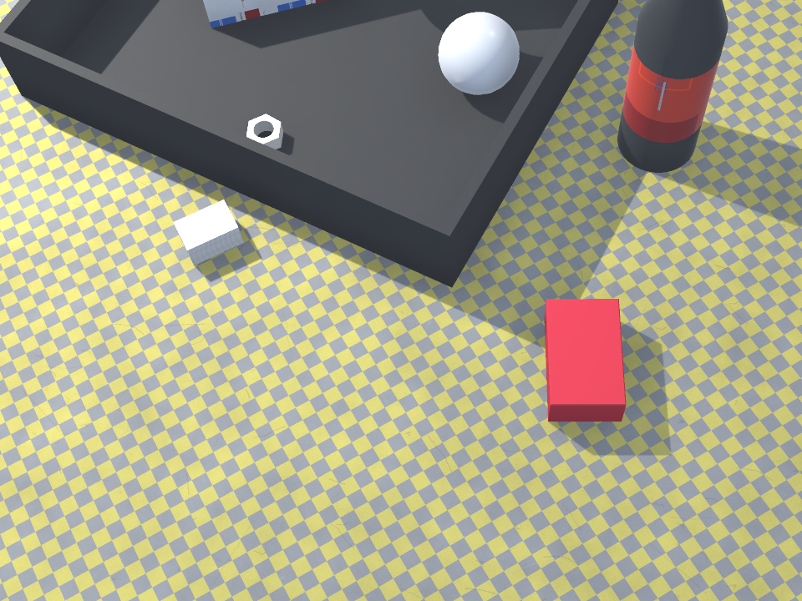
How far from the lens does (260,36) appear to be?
99.5cm

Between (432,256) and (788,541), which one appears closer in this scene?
(788,541)

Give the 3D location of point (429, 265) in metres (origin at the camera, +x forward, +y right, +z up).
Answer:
(0.867, 0.021, 0.025)

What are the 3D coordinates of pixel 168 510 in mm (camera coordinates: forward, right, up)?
(813, -159, -143)

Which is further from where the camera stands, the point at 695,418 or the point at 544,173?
the point at 544,173

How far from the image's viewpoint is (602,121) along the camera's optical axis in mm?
939

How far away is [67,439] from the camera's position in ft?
2.761

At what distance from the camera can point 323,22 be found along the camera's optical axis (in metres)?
0.998

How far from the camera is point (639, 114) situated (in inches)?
34.01

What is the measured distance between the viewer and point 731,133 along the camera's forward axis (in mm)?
926

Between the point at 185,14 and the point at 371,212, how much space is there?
0.296m

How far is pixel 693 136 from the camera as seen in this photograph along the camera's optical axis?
34.90 inches

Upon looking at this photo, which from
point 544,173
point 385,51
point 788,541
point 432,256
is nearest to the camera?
point 788,541

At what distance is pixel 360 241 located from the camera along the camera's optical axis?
2.926 feet

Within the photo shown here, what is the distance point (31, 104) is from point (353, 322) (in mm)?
341

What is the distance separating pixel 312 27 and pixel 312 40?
0.044 ft

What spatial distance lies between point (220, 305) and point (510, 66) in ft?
0.944

